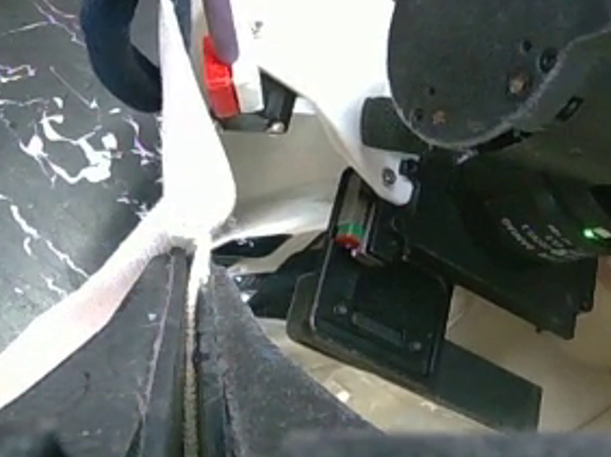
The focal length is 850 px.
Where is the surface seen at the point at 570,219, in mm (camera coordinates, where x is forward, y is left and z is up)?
(257, -76, 3)

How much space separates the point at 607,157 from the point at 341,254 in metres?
0.101

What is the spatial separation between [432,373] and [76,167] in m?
0.185

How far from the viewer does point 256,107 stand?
252 millimetres

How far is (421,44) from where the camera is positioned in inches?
7.64

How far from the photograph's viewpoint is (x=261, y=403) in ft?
0.280

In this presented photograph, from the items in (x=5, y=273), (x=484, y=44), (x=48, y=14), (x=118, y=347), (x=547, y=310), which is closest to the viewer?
(x=118, y=347)

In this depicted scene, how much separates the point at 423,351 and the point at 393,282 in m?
0.024

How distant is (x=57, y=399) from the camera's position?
0.084m

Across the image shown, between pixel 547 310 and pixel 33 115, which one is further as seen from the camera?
pixel 33 115

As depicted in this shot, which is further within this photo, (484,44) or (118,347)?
(484,44)

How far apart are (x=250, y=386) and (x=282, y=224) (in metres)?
0.231

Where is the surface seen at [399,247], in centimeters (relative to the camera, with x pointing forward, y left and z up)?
(27.8, -2.9, -0.6)

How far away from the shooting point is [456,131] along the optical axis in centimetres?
18.5

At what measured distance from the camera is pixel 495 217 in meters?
0.275

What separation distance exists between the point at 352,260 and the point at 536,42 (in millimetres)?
126

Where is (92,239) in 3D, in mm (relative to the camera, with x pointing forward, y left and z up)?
(370, 95, -5)

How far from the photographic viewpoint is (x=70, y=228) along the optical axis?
369mm

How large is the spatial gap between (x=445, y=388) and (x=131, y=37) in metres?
0.161

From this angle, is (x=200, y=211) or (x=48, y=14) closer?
(x=200, y=211)

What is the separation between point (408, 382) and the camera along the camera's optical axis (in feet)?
0.930

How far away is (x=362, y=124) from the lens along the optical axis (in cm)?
26.6

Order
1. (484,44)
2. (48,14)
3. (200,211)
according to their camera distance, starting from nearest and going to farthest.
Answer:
(200,211) < (484,44) < (48,14)
